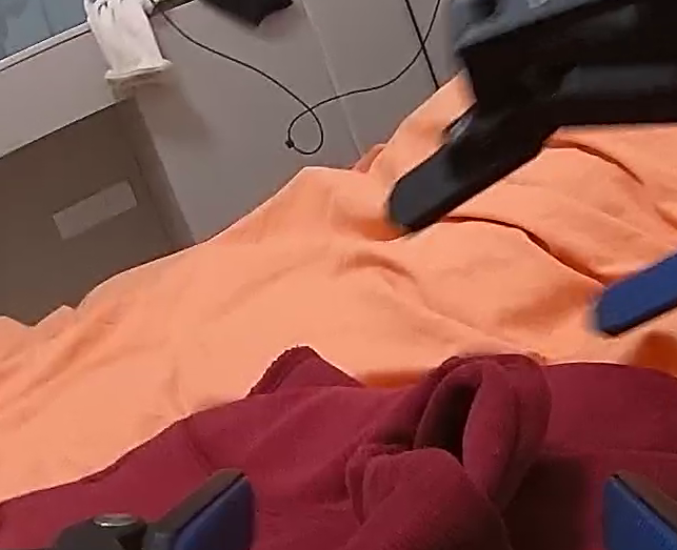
the orange bedsheet near <229, 351> distance from viewpoint: 0.51 m
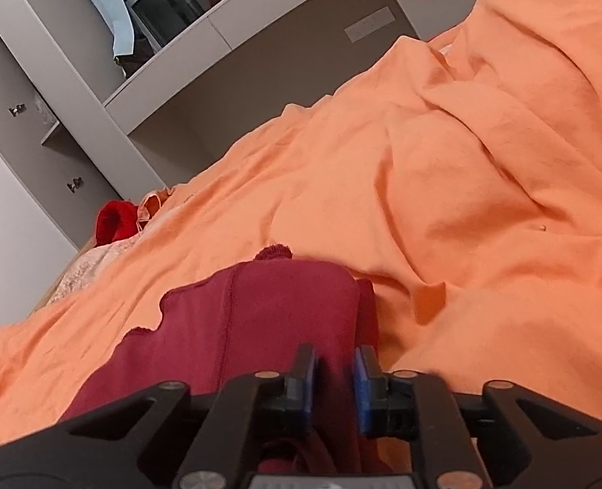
the bedspread near <563, 195> distance from viewpoint: 0.22 m
